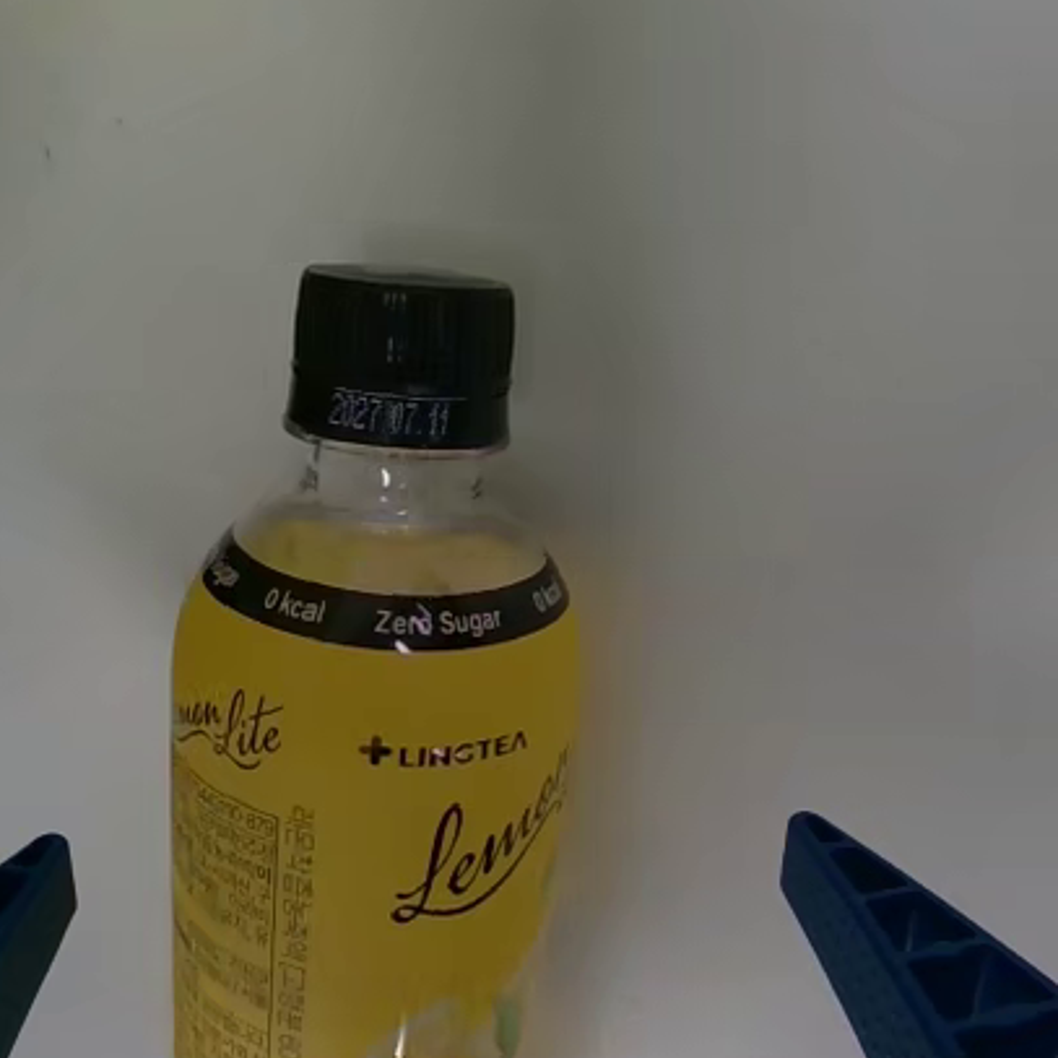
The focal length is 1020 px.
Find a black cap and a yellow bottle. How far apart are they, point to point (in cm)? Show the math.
Black cap: at (362, 357), depth: about 13.4 cm
Yellow bottle: at (375, 716), depth: about 13.1 cm
Difference across the image: about 4.7 cm
Depth difference = 13.4 - 13.1 = 0.3 cm
Distance = sqrt(difference across the image^2 + depth difference^2) = sqrt(4.7^2 + 0.3^2) = 4.7 cm
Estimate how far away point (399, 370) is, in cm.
13.4
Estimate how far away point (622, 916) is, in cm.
19.1
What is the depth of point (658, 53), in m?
0.148
